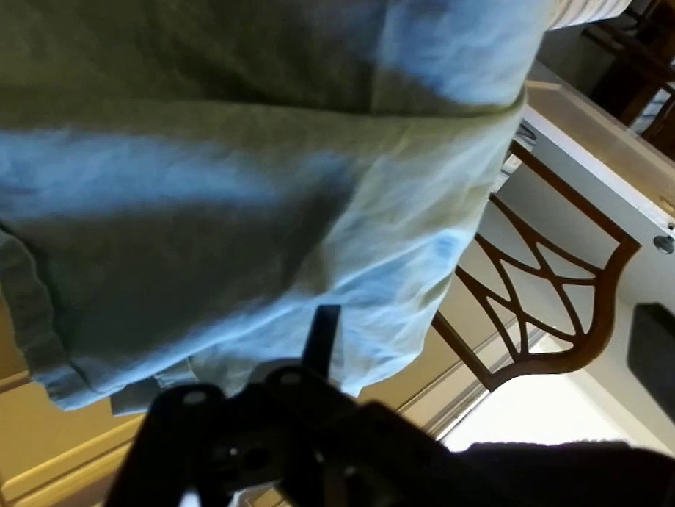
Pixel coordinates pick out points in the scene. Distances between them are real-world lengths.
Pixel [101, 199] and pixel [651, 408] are 5.9 ft apart.
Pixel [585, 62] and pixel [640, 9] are 1.1 ft apart.
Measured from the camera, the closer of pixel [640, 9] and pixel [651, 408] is pixel [651, 408].
